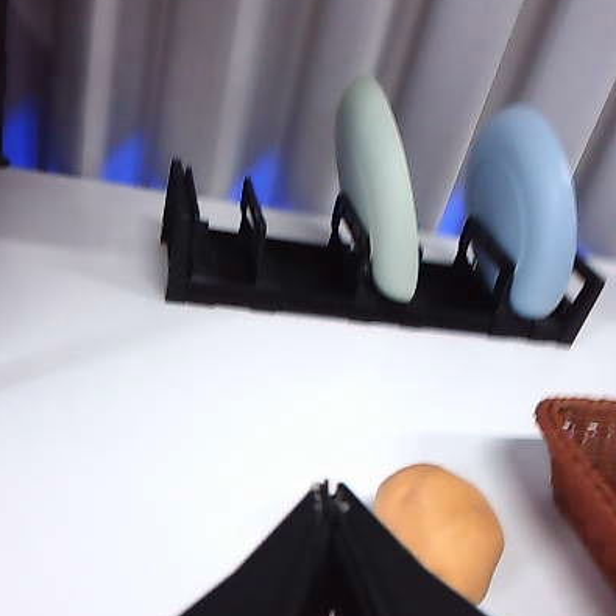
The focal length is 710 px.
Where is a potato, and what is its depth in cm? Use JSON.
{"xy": [443, 524], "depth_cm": 36.3}
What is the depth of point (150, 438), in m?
0.448
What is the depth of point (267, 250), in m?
0.651
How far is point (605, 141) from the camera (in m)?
0.855
